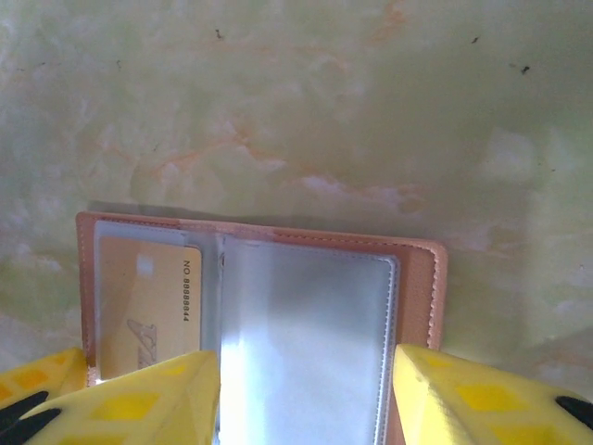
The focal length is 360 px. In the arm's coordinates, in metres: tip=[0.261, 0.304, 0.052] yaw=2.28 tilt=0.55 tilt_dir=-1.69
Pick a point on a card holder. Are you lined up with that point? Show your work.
Card holder: pixel (306, 311)
Where the gripper would land: (343, 324)
Error right in the image: about -0.013 m
Error up in the image: about 0.003 m
Image right, in the arm's axes = (cos(yaw), sin(yaw)) = (cos(2.28), sin(2.28)) = (-0.651, 0.759)
Image up, in the arm's axes = (-sin(yaw), cos(yaw)) = (-0.759, -0.651)
Move = error right * image right + error up * image up = -0.013 * (-0.651, 0.759) + 0.003 * (-0.759, -0.651) = (0.006, -0.012) m
New position = tip + move = (0.261, 0.304) + (0.006, -0.012) = (0.267, 0.292) m
Length of the move = sqrt(0.006^2 + (-0.012)^2) = 0.013 m
Lined up (within 0.02 m)? 0.013 < 0.02, so yes
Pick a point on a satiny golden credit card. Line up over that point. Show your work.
Satiny golden credit card: pixel (149, 298)
Where the gripper would land: (343, 324)
Error right in the image: about -0.084 m
Error up in the image: about 0.004 m
Image right, in the arm's axes = (cos(yaw), sin(yaw)) = (cos(2.28), sin(2.28)) = (-0.651, 0.759)
Image up, in the arm's axes = (-sin(yaw), cos(yaw)) = (-0.759, -0.651)
Move = error right * image right + error up * image up = -0.084 * (-0.651, 0.759) + 0.004 * (-0.759, -0.651) = (0.052, -0.066) m
New position = tip + move = (0.261, 0.304) + (0.052, -0.066) = (0.313, 0.238) m
Length of the move = sqrt(0.052^2 + (-0.066)^2) = 0.084 m
Lined up to begin with (within 0.02 m)? 0.084 >= 0.02, so no
